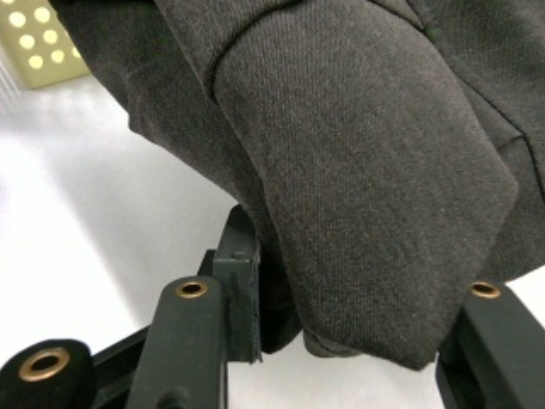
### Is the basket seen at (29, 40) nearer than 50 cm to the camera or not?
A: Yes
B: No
A

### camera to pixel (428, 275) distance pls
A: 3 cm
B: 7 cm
B

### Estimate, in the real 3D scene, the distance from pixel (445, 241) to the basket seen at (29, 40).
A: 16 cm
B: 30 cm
B

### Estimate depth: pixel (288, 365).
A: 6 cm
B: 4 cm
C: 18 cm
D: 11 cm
C

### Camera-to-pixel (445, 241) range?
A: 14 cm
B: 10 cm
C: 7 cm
C

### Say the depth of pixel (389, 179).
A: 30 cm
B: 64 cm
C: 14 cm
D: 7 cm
D

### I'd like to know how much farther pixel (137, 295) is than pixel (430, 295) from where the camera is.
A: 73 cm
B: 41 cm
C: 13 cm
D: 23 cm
C

